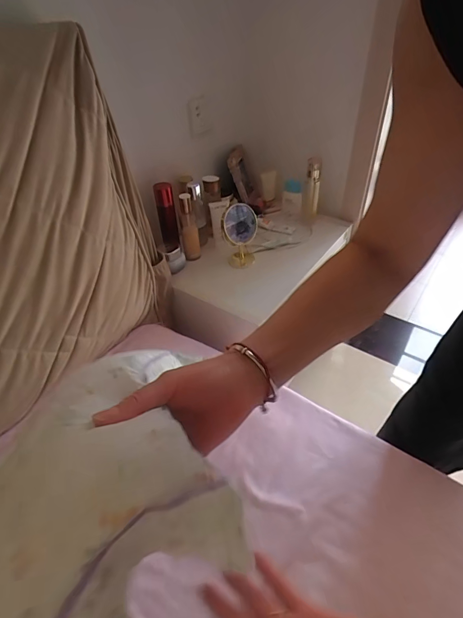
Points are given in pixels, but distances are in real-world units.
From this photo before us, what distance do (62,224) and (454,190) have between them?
1.716 ft

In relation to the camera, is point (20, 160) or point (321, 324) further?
point (20, 160)

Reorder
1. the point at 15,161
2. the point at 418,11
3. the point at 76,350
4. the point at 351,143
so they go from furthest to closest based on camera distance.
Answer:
the point at 351,143
the point at 76,350
the point at 15,161
the point at 418,11

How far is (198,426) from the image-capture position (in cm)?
28.9

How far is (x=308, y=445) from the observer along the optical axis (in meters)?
0.596

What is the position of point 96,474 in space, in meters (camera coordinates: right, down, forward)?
(-0.078, 0.095, 0.206)

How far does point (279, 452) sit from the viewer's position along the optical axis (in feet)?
1.911

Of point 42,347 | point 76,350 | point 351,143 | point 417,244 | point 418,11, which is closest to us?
point 418,11

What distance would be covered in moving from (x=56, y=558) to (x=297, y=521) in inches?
15.86

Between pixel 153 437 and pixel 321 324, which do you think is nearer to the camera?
pixel 153 437

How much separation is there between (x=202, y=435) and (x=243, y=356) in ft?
0.240

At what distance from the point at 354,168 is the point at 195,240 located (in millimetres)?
469

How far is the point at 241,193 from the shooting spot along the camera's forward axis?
3.667ft

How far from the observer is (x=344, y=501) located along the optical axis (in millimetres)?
525

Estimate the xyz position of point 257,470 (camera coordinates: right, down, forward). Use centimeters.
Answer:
(4.1, 25.2, 55.7)

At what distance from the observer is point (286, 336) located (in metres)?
0.324

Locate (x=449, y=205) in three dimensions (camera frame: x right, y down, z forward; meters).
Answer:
(0.178, -0.085, 0.292)

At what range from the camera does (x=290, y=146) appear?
1418 millimetres

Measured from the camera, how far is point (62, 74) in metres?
0.510

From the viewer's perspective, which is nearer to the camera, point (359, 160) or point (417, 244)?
point (417, 244)

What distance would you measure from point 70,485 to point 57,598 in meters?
0.052

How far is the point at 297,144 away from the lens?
1442 millimetres

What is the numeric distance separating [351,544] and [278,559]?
103mm
